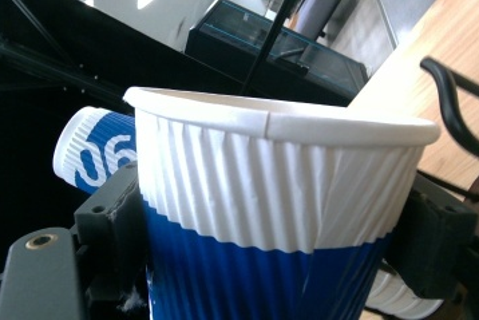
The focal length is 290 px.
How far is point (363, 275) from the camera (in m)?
0.065
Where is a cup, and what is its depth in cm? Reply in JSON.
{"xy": [274, 178], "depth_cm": 5.1}
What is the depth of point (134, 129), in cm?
19.8
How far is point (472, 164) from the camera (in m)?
0.245
